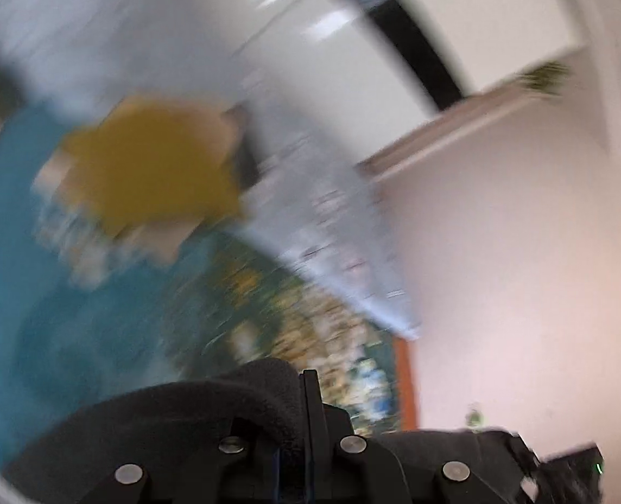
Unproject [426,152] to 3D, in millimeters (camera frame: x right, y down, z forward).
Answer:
(773, -661, 2050)

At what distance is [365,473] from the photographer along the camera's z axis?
0.068 metres

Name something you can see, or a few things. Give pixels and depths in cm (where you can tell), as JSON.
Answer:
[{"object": "mustard yellow cloth", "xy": [150, 169], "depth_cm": 52.7}, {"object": "dark fleece garment", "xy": [182, 423]}]

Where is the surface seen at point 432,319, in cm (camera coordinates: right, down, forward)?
(67.4, 35.8, 171.8)

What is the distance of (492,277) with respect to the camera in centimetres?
159.8

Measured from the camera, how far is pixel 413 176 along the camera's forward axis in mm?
2050

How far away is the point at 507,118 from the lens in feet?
5.844

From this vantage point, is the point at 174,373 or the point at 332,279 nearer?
the point at 174,373

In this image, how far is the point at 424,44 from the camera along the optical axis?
4.856 ft

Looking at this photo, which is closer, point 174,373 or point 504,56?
point 174,373

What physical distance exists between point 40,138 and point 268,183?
0.638 m

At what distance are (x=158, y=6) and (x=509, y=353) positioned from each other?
81.53 inches

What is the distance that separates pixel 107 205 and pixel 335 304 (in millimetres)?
717

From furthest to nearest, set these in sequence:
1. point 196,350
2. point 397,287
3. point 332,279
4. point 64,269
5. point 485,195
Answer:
point 485,195
point 397,287
point 332,279
point 196,350
point 64,269

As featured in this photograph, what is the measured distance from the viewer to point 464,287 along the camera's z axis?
167.5cm

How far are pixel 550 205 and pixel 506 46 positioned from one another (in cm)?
94.9

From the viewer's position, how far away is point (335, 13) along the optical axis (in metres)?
1.354

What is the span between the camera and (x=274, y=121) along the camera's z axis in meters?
1.206
